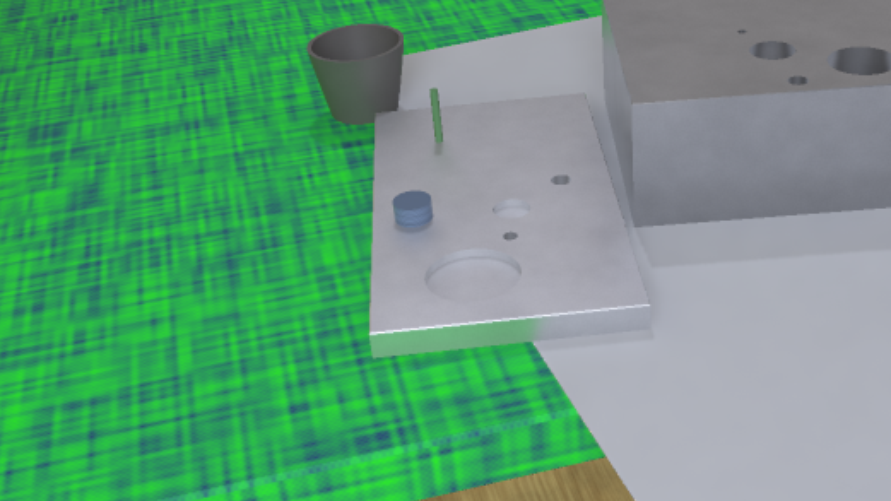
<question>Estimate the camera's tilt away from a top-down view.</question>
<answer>58°.</answer>
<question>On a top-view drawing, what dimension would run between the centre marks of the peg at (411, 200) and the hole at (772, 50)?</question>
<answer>0.187 m.</answer>
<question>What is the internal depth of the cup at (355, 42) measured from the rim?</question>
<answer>0.037 m.</answer>
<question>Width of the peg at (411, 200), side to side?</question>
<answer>0.019 m.</answer>
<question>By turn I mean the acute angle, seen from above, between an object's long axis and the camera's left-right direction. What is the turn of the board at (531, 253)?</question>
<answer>88°.</answer>
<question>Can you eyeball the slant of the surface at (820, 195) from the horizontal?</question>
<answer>90°.</answer>
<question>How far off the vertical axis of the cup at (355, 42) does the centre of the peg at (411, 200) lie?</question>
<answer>0.158 m.</answer>
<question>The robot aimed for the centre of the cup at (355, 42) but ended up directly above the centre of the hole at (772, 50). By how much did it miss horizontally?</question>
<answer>0.242 m.</answer>
